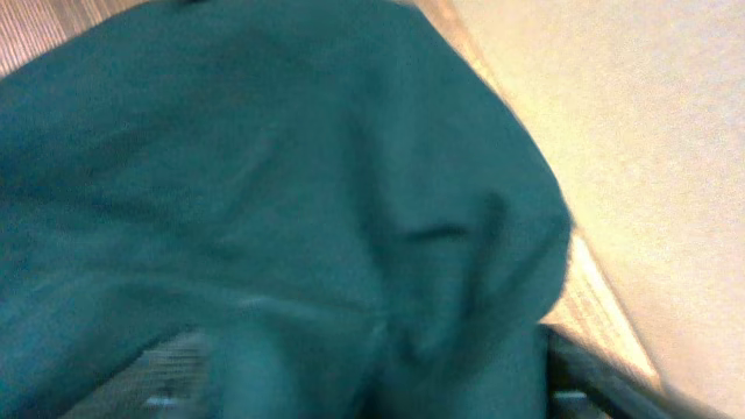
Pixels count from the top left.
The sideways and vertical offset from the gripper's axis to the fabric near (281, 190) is 5.7 centimeters left and 2.1 centimeters down.
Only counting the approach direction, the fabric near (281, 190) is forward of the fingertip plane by 14.7 centimeters.
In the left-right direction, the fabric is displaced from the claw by 5.7 centimeters left.
